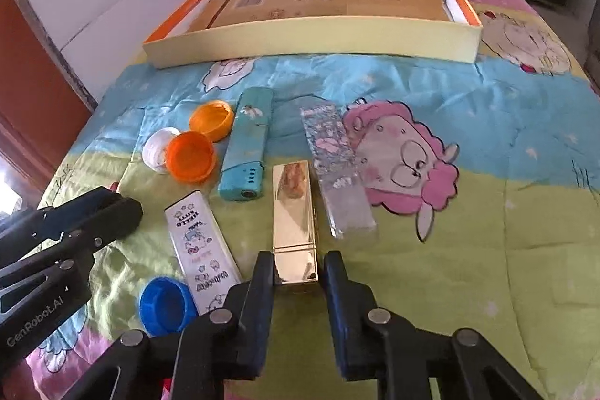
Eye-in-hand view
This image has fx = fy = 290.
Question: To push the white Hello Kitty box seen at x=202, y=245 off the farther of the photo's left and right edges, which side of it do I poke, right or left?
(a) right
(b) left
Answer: (b) left

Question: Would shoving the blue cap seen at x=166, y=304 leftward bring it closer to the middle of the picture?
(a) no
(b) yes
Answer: (a) no

